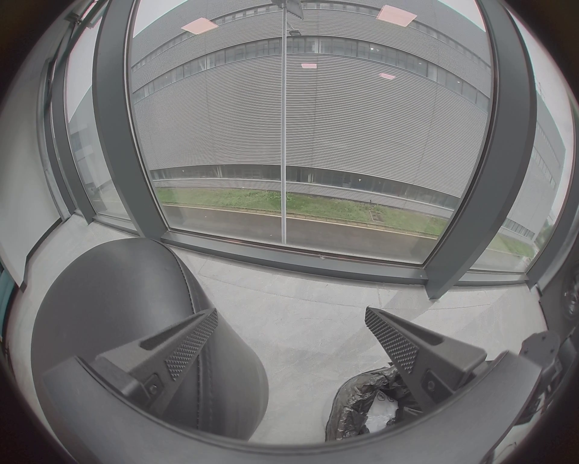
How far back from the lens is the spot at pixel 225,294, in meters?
~0.555 meters
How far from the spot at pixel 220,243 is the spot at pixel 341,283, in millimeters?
~564 millimeters
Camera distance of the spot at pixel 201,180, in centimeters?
~55.4 centimeters
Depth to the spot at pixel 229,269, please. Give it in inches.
~25.4 inches
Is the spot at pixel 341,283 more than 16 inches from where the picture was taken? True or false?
true
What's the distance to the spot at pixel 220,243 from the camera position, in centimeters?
~69.9 centimeters
